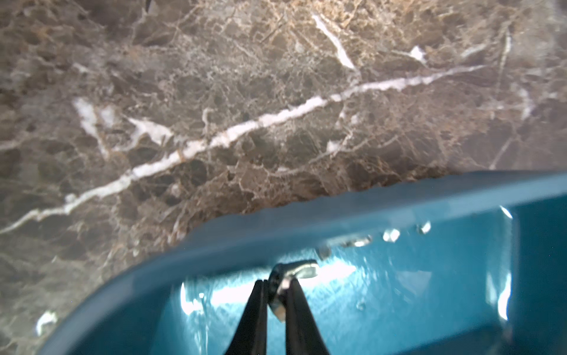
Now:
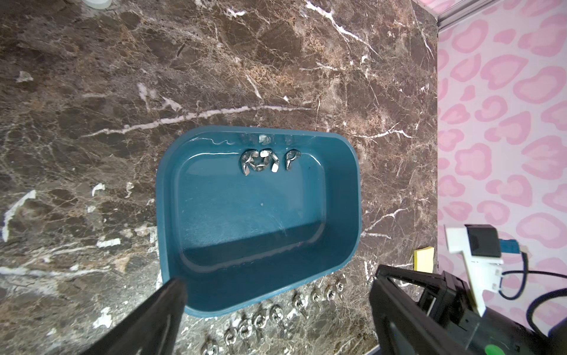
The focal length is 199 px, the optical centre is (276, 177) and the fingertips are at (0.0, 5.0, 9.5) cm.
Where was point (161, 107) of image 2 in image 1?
[131, 143]
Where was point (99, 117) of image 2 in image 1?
[16, 191]
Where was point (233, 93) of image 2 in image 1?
[284, 72]
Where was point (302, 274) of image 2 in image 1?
out of view
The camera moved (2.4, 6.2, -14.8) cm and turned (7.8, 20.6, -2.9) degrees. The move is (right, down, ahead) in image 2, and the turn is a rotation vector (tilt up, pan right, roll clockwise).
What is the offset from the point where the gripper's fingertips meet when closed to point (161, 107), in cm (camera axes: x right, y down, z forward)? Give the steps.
Same point in image 1: (131, 143)
Lens distortion: small
Corrected for the turn = (131, 143) rotated by (-7.8, -20.6, 2.9) degrees = (-18, 149)
Parallax in x = -18 - 161 = -179 px
Pixels from centre = -18 - 276 = -294 px
Depth = (focal length * move right - pixels from centre * move ahead) / parallax = (199 * 2.4 - (-294) * (-14.8)) / (-179) = (477.6 - 4351.2) / (-179) = -3873.6 / (-179) = 21.6 cm
Right of the camera: about -12.5 cm
Down from the camera: about -7.1 cm
From the fingertips = (right, down, depth) - fingertips = (-12.5, -7.1, 21.6) - (0.0, 5.0, 9.5) = (-12.5, -12.1, 12.1) cm
Between the fingers? no
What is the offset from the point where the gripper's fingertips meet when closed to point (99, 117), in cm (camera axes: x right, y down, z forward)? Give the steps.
Same point in image 1: (16, 191)
Lens distortion: small
Corrected for the turn = (16, 191) rotated by (-7.8, -20.6, 2.9) degrees = (-401, 219)
Parallax in x = -401 - 99 = -500 px
Pixels from centre = -401 - 276 = -677 px
Depth = (focal length * move right - pixels from centre * move ahead) / parallax = (199 * 2.4 - (-677) * (-14.8)) / (-500) = (477.6 - 10019.6) / (-500) = -9542 / (-500) = 19.1 cm
Right of the camera: about -17.1 cm
Down from the camera: about -5.3 cm
From the fingertips = (right, down, depth) - fingertips = (-17.1, -5.3, 19.1) - (0.0, 5.0, 9.5) = (-17.1, -10.3, 9.6) cm
Between the fingers? no
